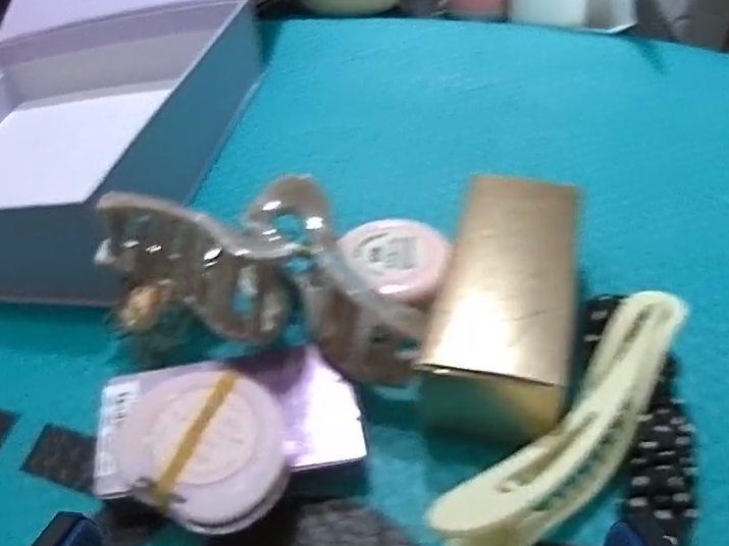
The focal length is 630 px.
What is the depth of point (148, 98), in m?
0.398
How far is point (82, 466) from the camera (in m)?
0.213
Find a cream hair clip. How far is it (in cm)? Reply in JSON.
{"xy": [562, 445], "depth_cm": 18.0}
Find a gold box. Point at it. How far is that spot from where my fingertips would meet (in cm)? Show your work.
Where the fingertips would meet: pixel (359, 507), depth ≈ 12.9 cm
Gold box: pixel (511, 303), depth ≈ 19.5 cm
Forward = object depth − fingertip depth = 19.5 − 12.9 = 6.6 cm
Right of the fingertips ≈ 4.8 cm
Down from the fingertips ≈ -4.7 cm
Straight-line distance = √(forward² + right² + down²) = √(6.6² + 4.8² + (-4.7)²) = 9.4 cm
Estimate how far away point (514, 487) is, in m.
0.168
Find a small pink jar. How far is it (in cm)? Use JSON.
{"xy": [394, 262], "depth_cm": 23.5}
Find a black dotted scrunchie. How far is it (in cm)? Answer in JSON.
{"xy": [659, 445], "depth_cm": 16.9}
